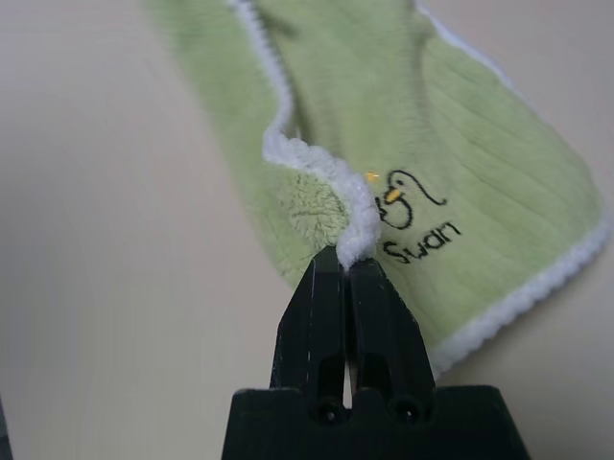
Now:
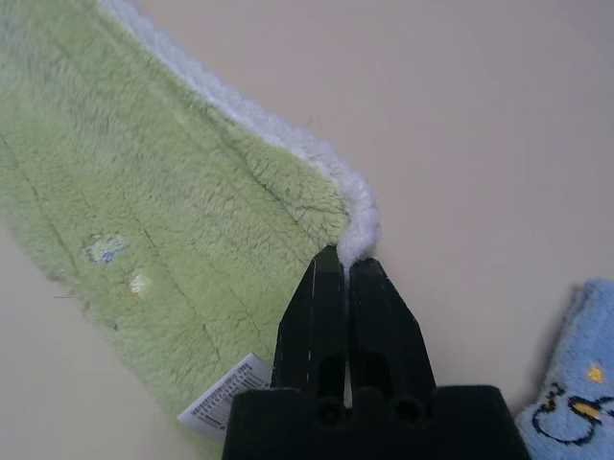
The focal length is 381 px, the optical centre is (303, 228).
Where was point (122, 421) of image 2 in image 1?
hidden
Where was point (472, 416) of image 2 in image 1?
on the gripper
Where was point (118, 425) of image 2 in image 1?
hidden
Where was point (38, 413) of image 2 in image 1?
hidden
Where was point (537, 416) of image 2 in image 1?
out of view
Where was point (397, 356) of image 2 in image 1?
on the gripper
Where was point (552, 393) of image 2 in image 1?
out of view
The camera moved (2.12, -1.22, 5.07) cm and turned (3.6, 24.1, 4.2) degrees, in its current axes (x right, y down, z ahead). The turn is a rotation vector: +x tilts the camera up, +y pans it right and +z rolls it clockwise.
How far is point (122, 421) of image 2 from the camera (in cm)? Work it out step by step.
Same point in image 1: hidden, so can't triangulate
Depth ≈ 12.9 cm
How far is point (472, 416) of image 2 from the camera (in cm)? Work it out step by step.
Same point in image 1: it moves with the camera, so can't triangulate
Depth ≈ 6.0 cm
